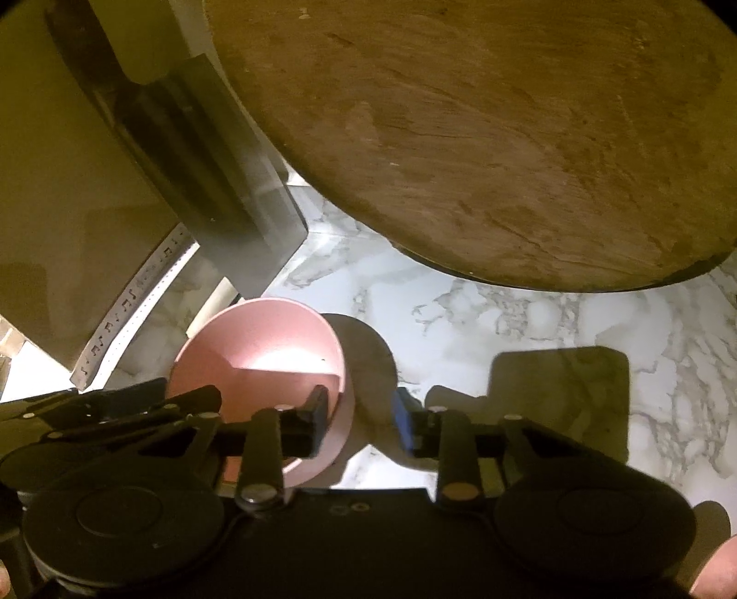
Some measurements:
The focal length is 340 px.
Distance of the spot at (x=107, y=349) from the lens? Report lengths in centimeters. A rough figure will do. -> 21 cm
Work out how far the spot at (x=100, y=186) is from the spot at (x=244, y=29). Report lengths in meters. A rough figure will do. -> 0.15 m
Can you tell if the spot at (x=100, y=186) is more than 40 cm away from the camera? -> No
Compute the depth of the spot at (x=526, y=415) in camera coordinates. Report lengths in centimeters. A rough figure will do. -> 19 cm
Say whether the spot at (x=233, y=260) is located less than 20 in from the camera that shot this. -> Yes
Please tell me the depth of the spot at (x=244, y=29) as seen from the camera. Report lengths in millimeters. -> 109 mm
